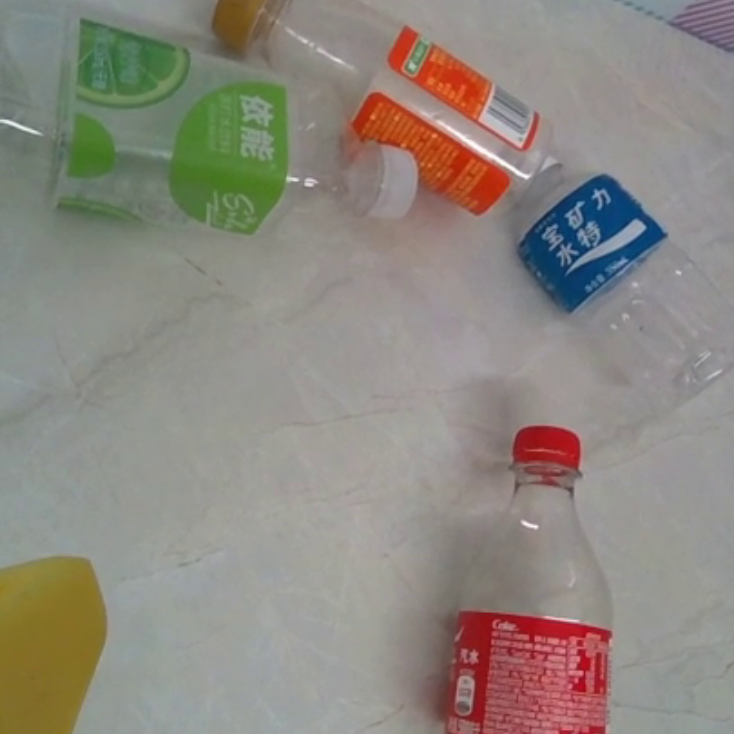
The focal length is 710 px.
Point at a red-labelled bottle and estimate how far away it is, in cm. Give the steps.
Position in the image: (531, 635)
Edge pixels: (463, 590), (610, 594)
Size in pixels = √((610 - 463)² + (594 - 590)²) = 147 px
Real size ≈ 5.9 cm
Depth = focal length · real size / size in pixels = 710 · 5.9 / 147 = 28.5 cm
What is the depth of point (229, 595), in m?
0.258
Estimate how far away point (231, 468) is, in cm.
27.3
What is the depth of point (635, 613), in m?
0.361
